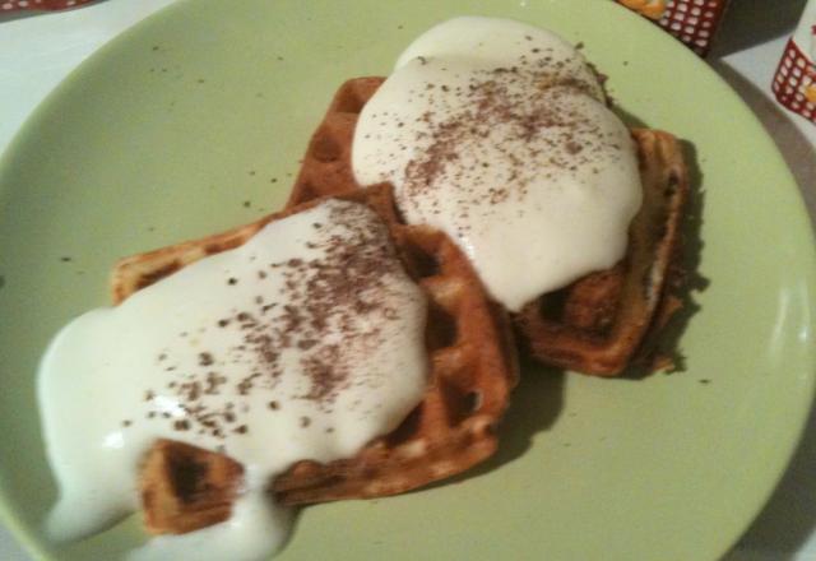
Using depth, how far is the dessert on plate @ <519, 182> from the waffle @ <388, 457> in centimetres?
around 9.6 cm
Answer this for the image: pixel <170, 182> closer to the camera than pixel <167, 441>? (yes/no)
no
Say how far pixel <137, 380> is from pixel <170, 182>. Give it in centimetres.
around 10.1 cm
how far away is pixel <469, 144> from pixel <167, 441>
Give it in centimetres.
around 13.5 cm
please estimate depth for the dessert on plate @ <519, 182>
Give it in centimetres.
around 41.5 cm
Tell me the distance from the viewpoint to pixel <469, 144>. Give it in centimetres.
around 42.7 cm
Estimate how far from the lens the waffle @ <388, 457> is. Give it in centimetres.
around 39.1 cm
